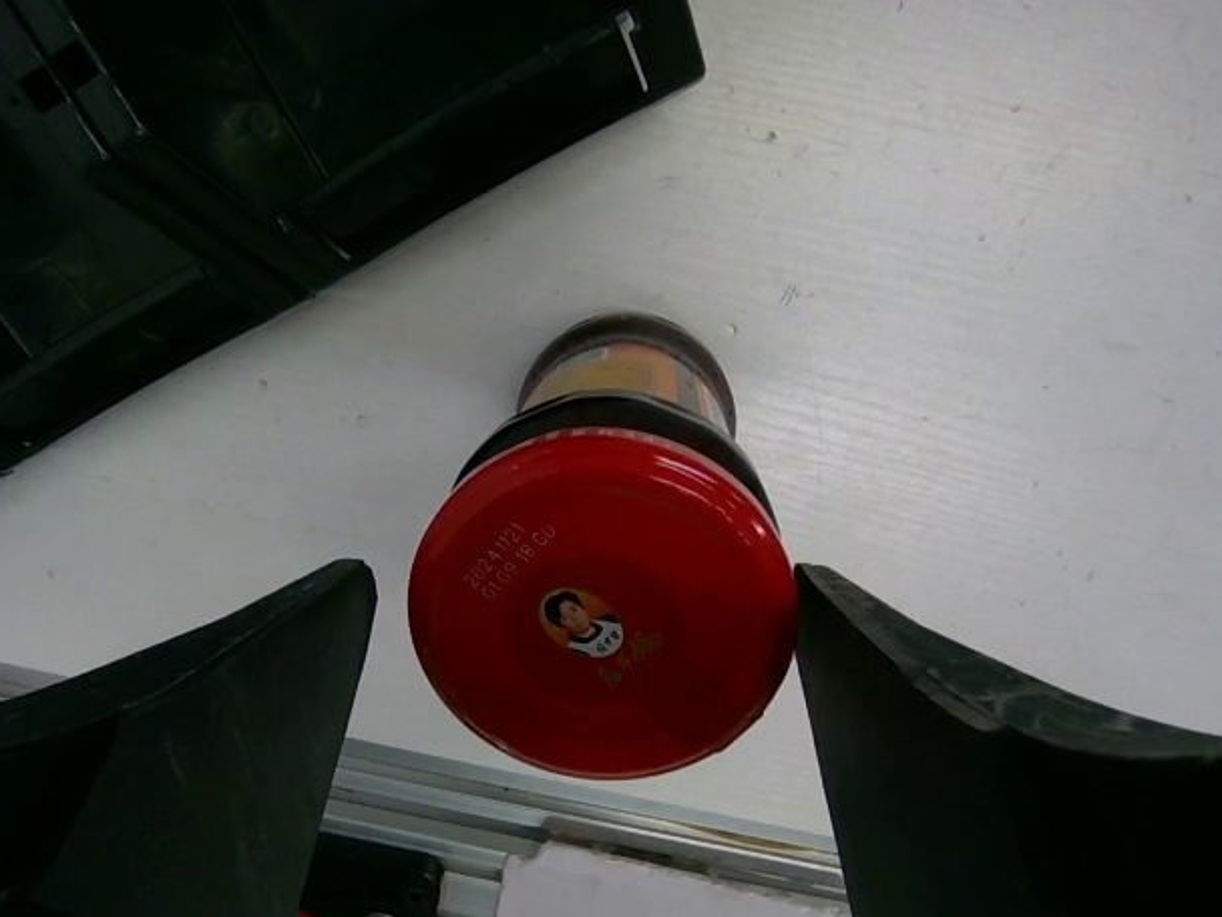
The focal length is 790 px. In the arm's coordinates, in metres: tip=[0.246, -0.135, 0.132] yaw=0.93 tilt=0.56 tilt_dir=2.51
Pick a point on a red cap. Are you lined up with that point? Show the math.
Red cap: pixel (601, 598)
Spot straight below the gripper: (577, 579)
Gap right in the picture ≈ 0.004 m
Gap up in the picture ≈ 0.006 m (as if seen from straight overhead; perspective puts the point's pixel below the landing spot)
Picture right, in the arm's axes = (cos(yaw), sin(yaw)) = (cos(0.93), sin(0.93)) = (0.598, 0.802)
Picture up, in the arm's axes = (-sin(yaw), cos(yaw)) = (-0.802, 0.598)
Move = gap right * picture right + gap up * picture up = 0.004 * (0.598, 0.802) + 0.006 * (-0.802, 0.598) = (-0.002, 0.007) m
New position = tip + move = (0.246, -0.135) + (-0.002, 0.007) = (0.244, -0.128) m
Length of the move = sqrt((-0.002)^2 + 0.007^2) = 0.007 m
Lined up (within 0.02 m)? 0.007 < 0.02, so yes
